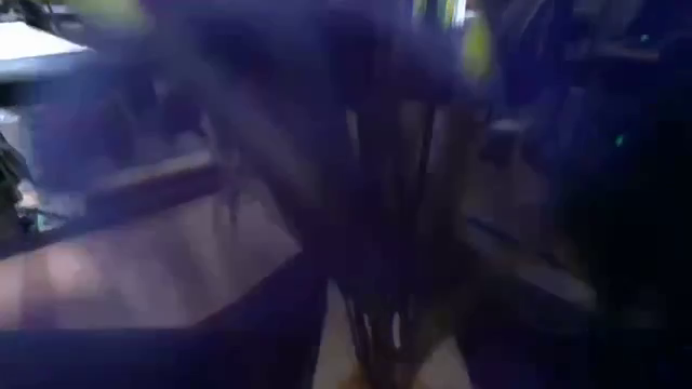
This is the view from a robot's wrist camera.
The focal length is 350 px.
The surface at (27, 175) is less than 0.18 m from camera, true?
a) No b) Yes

a

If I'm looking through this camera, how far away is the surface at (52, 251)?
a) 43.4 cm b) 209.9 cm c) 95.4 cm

a

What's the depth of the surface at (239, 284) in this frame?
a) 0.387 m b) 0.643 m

a

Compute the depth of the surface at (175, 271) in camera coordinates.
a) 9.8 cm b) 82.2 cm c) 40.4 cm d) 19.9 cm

c

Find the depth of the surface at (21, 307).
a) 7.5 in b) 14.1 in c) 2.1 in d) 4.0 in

b

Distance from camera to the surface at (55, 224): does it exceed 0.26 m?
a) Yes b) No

a

